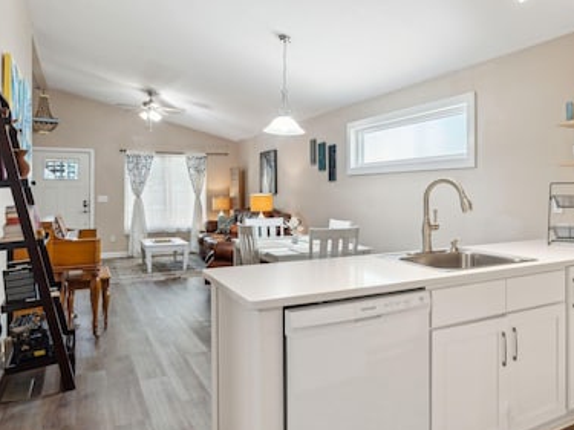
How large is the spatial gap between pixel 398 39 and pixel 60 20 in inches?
151

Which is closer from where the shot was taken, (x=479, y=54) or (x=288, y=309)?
(x=288, y=309)

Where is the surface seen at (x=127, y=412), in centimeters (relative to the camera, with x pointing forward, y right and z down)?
(282, -86, 110)

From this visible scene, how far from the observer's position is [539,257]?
7.29 ft

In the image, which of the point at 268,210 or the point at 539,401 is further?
the point at 268,210

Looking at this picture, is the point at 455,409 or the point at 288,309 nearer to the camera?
the point at 288,309

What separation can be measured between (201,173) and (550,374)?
27.3 feet

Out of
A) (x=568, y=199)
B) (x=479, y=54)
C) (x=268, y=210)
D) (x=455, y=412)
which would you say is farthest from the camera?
(x=268, y=210)

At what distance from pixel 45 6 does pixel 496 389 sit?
541cm

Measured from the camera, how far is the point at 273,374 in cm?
155

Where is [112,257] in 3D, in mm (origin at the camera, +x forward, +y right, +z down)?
(9187, -3124, 761)

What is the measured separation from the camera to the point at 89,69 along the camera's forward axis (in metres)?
7.01

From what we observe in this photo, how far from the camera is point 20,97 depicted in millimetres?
4504

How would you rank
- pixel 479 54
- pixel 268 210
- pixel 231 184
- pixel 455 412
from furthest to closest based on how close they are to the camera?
1. pixel 231 184
2. pixel 268 210
3. pixel 479 54
4. pixel 455 412

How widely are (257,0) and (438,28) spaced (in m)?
1.42

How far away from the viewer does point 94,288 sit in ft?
14.1

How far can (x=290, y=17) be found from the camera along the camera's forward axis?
3.69 m

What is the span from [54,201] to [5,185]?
249 inches

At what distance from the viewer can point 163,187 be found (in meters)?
9.53

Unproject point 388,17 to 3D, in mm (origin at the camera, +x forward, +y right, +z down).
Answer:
(3270, 765, -1488)

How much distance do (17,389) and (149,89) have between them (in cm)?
523

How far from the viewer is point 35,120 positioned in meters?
5.82

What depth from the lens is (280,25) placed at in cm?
387
